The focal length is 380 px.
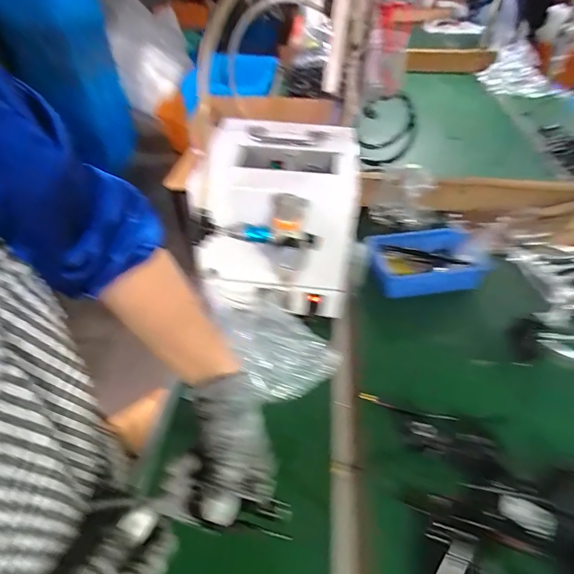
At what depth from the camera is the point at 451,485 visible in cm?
47.4

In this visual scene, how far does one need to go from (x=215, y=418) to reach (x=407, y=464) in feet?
0.97

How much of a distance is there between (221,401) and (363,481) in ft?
0.85

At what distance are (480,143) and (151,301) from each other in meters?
1.24

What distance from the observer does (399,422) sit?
547 millimetres

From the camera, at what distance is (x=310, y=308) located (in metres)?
0.66

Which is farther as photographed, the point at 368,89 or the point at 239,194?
the point at 368,89

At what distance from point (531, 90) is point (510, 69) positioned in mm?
124

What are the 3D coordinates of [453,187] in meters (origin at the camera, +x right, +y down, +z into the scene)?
(0.389, -0.232, 0.887)

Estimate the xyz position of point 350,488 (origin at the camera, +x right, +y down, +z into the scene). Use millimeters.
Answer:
(81, 258, 485)

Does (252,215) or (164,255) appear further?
(252,215)

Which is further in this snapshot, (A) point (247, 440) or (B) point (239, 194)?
(B) point (239, 194)

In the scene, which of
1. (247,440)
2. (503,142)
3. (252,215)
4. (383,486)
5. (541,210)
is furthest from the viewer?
(503,142)

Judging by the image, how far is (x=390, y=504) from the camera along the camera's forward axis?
1.564 feet

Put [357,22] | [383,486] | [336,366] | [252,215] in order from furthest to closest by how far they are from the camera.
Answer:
[357,22] > [336,366] > [252,215] > [383,486]

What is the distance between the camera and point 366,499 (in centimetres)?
48.0

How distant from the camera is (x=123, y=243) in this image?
14.08 inches

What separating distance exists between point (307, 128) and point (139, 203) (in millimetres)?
380

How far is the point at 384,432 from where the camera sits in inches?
21.12

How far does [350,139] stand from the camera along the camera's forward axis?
621 mm

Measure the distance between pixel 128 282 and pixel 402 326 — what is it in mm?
476

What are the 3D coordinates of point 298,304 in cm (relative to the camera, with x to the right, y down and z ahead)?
(2.0, 2.9, 65.0)

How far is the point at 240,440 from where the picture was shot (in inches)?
13.18
